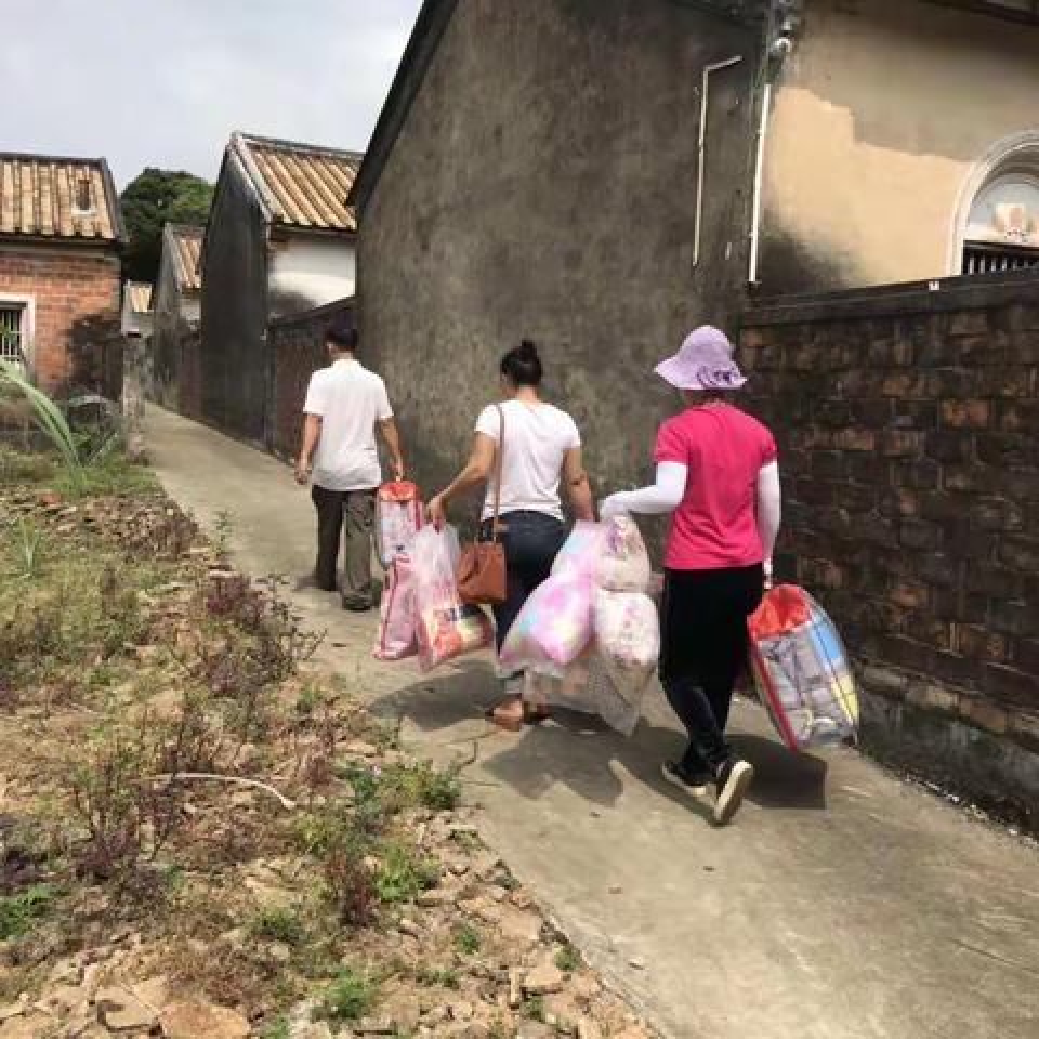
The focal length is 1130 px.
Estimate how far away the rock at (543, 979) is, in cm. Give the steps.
Opposite edges: (523, 977), (564, 977)
Actual size ≈ 11.4 cm
Size in pixels = 564 - 523 = 41 px
Depth = focal length · actual size / size in pixels = 1130 · 11.4 / 41 = 314.2 cm
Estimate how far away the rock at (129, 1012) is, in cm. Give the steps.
Opposite edges: (96, 1012), (156, 1012)
Actual size ≈ 15.1 cm
Size in pixels = 156 - 96 = 60 px
Depth = focal length · actual size / size in pixels = 1130 · 15.1 / 60 = 284.4 cm
